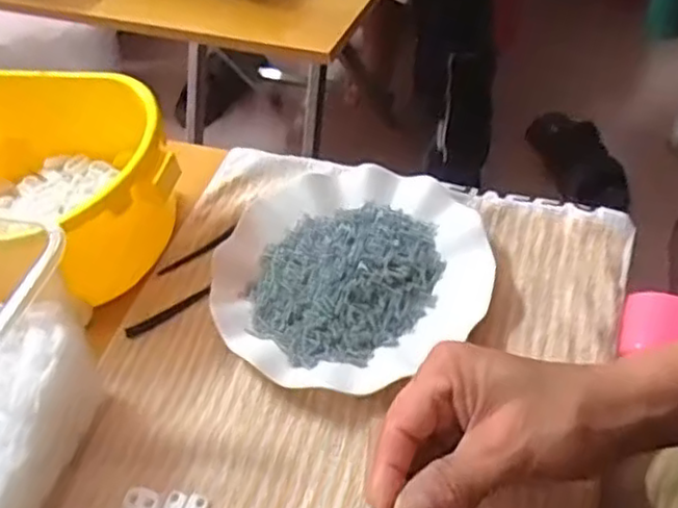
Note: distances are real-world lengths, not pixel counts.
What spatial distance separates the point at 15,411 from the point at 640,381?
0.314m

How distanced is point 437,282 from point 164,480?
209mm

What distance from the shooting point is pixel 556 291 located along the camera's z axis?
46.4cm

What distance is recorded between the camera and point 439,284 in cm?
47.8

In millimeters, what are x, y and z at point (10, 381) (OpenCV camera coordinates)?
(-179, 70, 389)

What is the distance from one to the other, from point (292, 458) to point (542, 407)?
158 millimetres

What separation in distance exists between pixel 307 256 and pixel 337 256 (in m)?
0.022

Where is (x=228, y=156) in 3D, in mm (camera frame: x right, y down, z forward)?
(-93, -81, 599)

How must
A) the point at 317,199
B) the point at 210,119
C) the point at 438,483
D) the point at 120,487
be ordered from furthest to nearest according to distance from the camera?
the point at 210,119, the point at 317,199, the point at 120,487, the point at 438,483

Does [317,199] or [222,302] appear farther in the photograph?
[317,199]

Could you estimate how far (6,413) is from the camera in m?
0.382

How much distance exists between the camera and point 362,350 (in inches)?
17.57

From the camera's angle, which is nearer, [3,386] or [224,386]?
[3,386]

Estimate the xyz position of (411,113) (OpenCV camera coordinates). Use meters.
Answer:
(0.151, -0.292, 1.503)

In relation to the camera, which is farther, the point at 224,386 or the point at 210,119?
the point at 210,119

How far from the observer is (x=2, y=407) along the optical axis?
1.260ft

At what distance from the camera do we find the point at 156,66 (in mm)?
1420

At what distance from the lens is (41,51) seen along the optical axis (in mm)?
1351

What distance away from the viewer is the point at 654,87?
1439 millimetres

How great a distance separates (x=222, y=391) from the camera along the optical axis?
0.451 metres

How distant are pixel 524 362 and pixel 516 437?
0.038m

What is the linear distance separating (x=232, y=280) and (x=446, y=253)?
14.6 cm

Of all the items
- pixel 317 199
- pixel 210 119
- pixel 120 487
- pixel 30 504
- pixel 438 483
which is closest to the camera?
pixel 438 483
